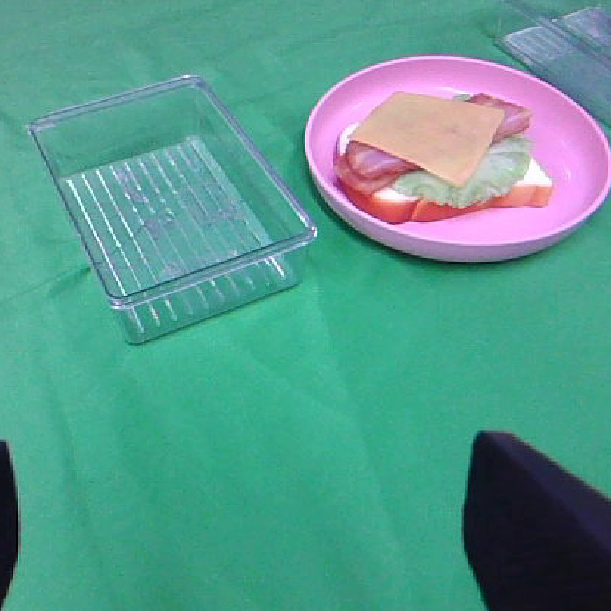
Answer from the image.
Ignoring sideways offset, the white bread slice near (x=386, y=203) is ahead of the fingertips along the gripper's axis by 0.379 meters.
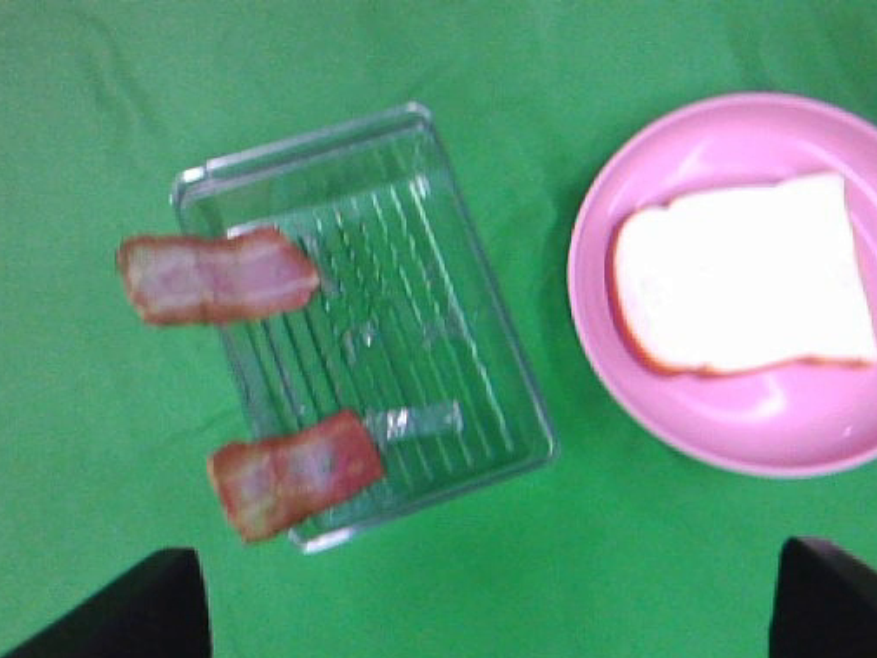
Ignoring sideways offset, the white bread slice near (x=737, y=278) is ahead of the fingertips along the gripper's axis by 0.332 meters.
